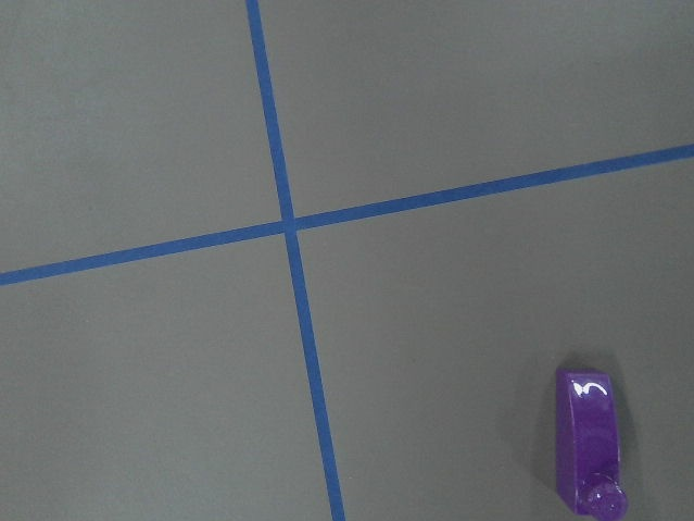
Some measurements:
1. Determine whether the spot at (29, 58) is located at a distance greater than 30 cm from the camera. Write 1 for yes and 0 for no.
1
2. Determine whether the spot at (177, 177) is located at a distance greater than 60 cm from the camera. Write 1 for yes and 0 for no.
0
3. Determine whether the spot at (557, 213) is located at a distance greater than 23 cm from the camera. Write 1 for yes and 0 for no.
1
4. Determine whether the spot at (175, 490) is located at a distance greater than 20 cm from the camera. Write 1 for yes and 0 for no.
1
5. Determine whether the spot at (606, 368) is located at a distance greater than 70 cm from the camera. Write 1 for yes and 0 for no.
0
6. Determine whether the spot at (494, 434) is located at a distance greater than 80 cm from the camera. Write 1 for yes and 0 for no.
0
